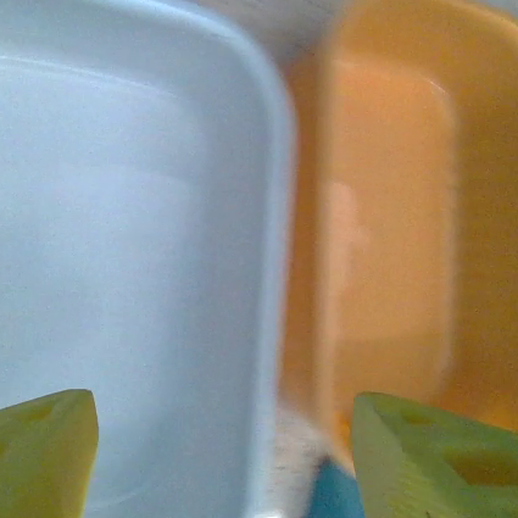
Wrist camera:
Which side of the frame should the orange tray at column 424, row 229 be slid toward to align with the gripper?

left

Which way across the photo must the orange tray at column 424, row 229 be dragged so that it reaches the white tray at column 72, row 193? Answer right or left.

left

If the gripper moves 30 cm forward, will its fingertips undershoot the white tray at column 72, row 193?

No.

